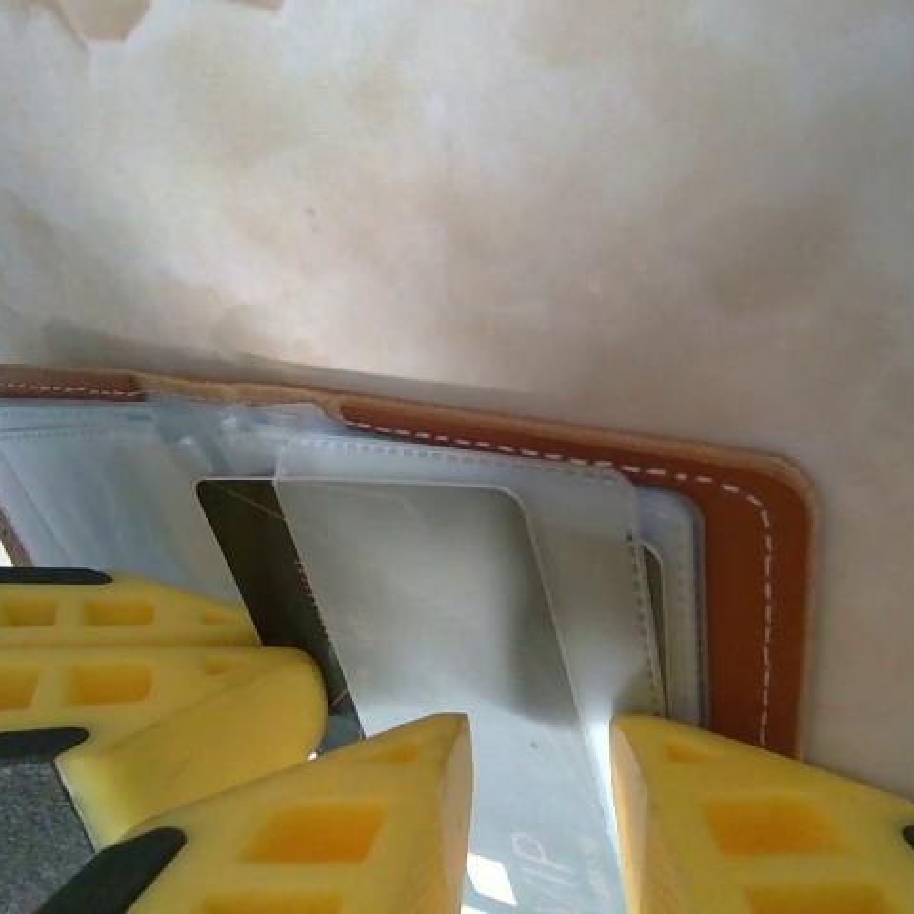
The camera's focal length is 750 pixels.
how far left-right is the pale credit card at (446, 610) relative to the hand
In inches, please.
=> left: 0.5 in
How much does the wrist need to advance for the fingertips to be even with the dark card at (240, 543) in inches?
=> 1.0 in
Compute the lateral displacement of the dark card at (240, 543) from the center of the fingertips.
(a) left: 1.8 in
(b) right: 1.8 in
=> (a) left: 1.8 in
in my own camera frame should I move up or down so I'm pointing straight at the dark card at (240, 543)
(a) up
(b) down
=> (a) up
Tell me the along-axis distance from the gripper's tips to the pale credit card at (446, 610). In inches, please.
=> 0.4 in
